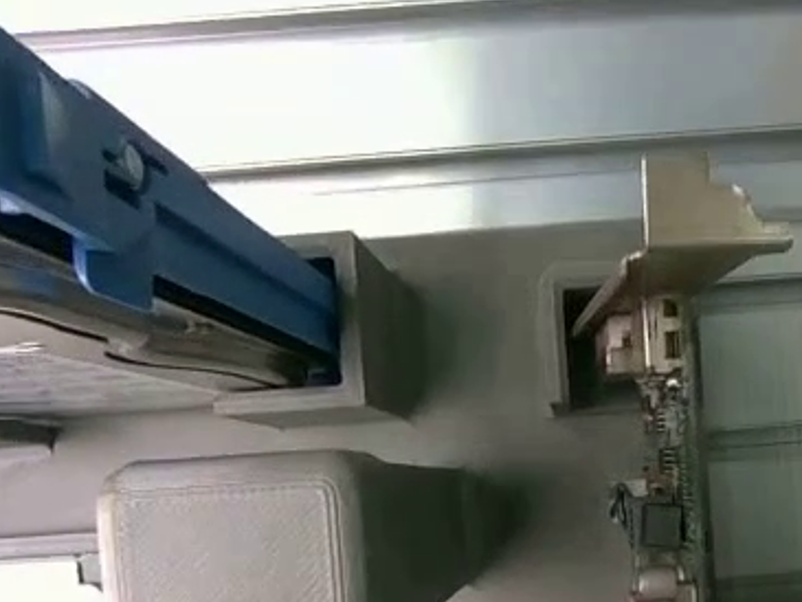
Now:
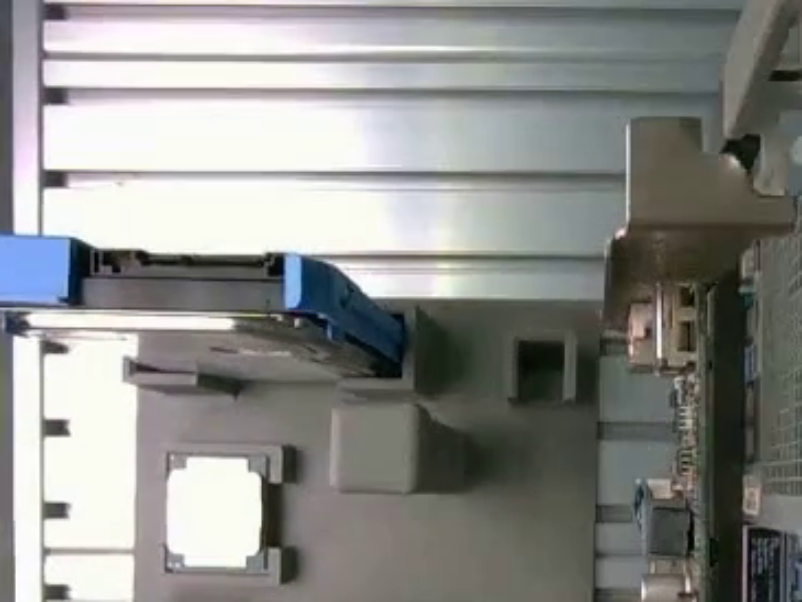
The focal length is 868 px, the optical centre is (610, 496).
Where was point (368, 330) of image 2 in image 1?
[233, 280]
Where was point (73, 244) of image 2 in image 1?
out of view
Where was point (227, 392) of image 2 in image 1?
[34, 440]
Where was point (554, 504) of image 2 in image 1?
hidden
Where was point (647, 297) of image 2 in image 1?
moved
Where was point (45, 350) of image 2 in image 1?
out of view
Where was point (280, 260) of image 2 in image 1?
out of view
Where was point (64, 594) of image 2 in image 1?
out of view
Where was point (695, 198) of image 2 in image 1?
moved
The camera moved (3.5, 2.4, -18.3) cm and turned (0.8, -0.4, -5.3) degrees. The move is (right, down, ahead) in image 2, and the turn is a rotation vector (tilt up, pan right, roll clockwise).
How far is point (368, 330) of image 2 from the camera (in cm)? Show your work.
Match in image 1: (233, 280)
Lens distortion: small
Without the rotation = (233, 280) rotated by (-0.8, 0.4, 5.3) degrees = (262, 260)
Shift in x = 262 − 368 = -106 px
Pixels from centre = 262 − 610 = -348 px
Depth = (focal length × move right − pixels from centre × move ahead) ÷ shift = (868 × 3.5 − (-348) × (-18.3)) ÷ (-106) = (3038 − 6368.4) ÷ (-106) = -3330.4 ÷ (-106) = 31.4 cm
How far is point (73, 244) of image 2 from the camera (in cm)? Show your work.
Match in image 1: out of view, so can't triangulate
Depth by eye ≈ 25.5 cm
